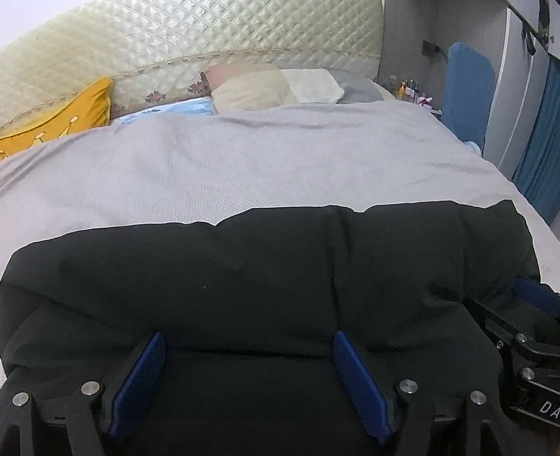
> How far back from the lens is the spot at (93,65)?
The depth is 66.0 cm.
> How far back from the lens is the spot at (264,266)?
The depth is 11.4 cm.
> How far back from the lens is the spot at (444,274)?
The depth is 11.4 cm.
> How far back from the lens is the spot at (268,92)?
The depth is 70.2 cm.
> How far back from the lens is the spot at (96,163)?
The depth is 43.9 cm.
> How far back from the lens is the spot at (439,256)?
The depth is 11.8 cm.
